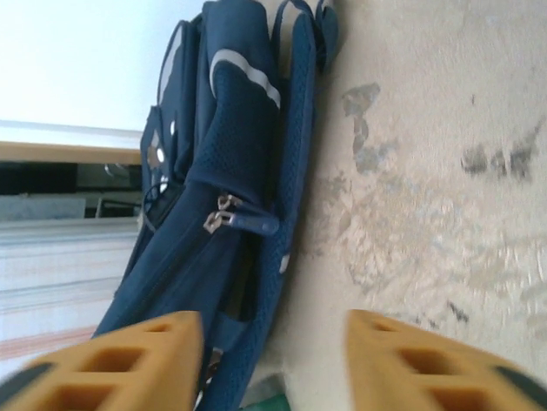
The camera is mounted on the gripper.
How far does the camera sit from the spot at (402, 125)? Reply in plain English. Answer: It's roughly 0.191 metres from the lens.
How far does the camera sit from the spot at (544, 175)? Reply in plain English. Answer: It's roughly 0.136 metres from the lens.
How far does the camera sit from the spot at (317, 287)? Reply in plain English. Answer: It's roughly 0.257 metres from the lens.
How far does the camera sit from the spot at (263, 91)? Reply in plain English. Answer: It's roughly 0.231 metres from the lens.
How far does the camera sit from the spot at (532, 17)? Reply in plain English. Answer: It's roughly 0.138 metres from the lens.
How far does the camera sit from the spot at (395, 326)? Reply in plain English. Answer: It's roughly 0.082 metres from the lens.
